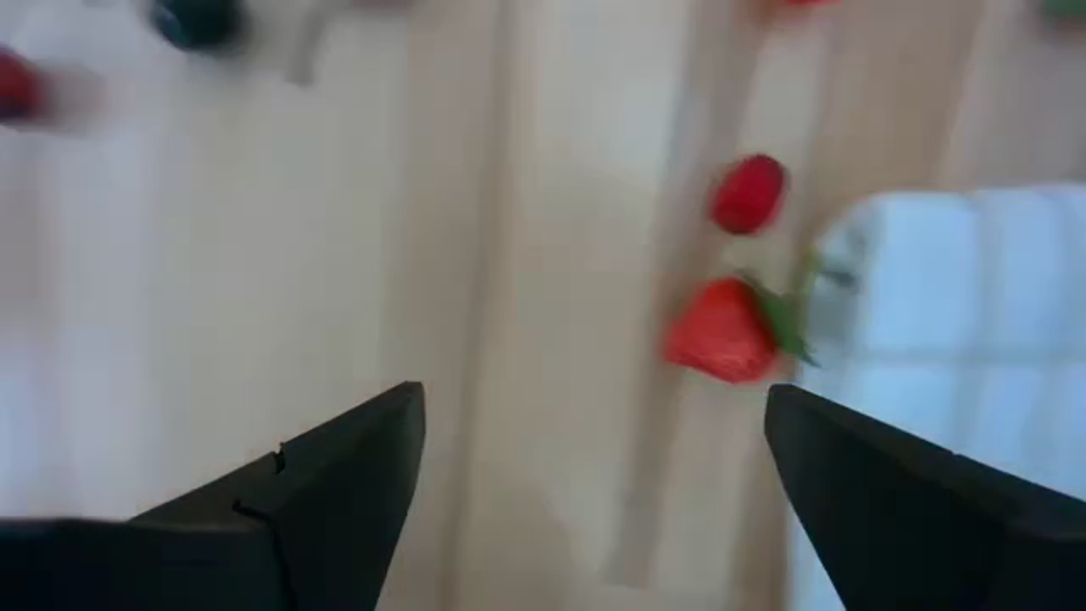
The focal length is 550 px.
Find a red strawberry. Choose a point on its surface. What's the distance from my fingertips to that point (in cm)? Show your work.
Where the fingertips would meet: at (598, 407), depth ≈ 11.0 cm
Red strawberry: at (718, 341), depth ≈ 16.7 cm
Ahead = object depth - fingertip depth = 16.7 - 11.0 = 5.7 cm
Right of the fingertips ≈ 4.2 cm
Down from the fingertips ≈ -1.0 cm
Total distance = √(ahead² + right² + down²) = √(5.7² + 4.2² + (-1.0)²) = 7.2 cm
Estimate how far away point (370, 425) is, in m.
0.085
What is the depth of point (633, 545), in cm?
20.1
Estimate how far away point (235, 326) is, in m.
0.185
